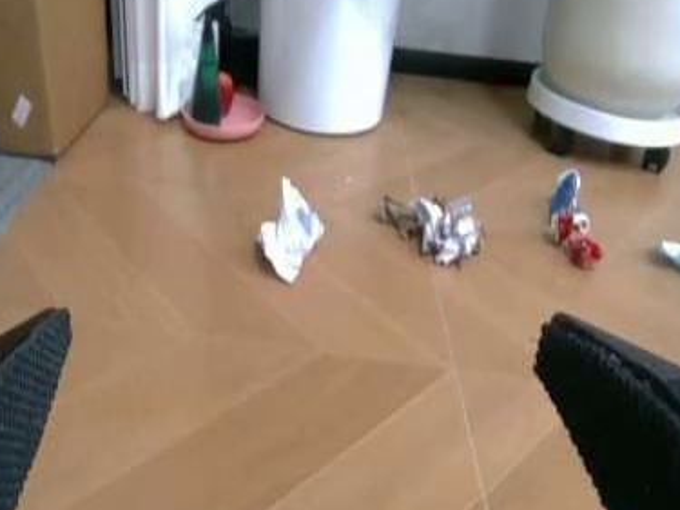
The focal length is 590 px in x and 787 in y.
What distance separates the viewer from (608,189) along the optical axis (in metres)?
1.471

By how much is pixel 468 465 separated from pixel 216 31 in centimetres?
98.1

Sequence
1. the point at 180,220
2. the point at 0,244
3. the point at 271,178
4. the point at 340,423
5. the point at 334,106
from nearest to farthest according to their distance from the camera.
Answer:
the point at 340,423 < the point at 0,244 < the point at 180,220 < the point at 271,178 < the point at 334,106

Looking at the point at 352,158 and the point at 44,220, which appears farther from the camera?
the point at 352,158

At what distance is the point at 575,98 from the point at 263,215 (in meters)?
0.858

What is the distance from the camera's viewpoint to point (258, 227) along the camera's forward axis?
1135 mm

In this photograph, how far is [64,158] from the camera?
4.110 ft

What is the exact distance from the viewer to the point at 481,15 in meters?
1.953

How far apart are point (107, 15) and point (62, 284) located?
75.6cm

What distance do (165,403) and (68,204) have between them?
1.693ft

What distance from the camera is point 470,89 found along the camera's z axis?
1918mm

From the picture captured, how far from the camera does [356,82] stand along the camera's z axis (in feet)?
4.868

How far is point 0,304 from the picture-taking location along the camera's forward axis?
0.860 m

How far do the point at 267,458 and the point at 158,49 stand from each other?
0.956 metres

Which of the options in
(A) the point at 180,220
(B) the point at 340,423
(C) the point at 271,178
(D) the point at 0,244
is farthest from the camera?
(C) the point at 271,178

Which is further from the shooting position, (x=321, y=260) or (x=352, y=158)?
(x=352, y=158)

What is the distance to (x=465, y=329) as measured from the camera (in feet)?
3.225

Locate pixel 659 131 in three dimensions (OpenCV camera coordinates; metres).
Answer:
(0.734, -0.210, 1.515)

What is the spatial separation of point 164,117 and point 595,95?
1048mm

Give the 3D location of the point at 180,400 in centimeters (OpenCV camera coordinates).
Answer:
(-21.5, 14.6, 76.9)

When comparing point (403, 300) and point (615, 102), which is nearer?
point (403, 300)

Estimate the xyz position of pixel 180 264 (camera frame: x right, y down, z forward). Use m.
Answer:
(-0.279, 0.011, 1.007)

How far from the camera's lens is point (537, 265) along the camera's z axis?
3.834ft
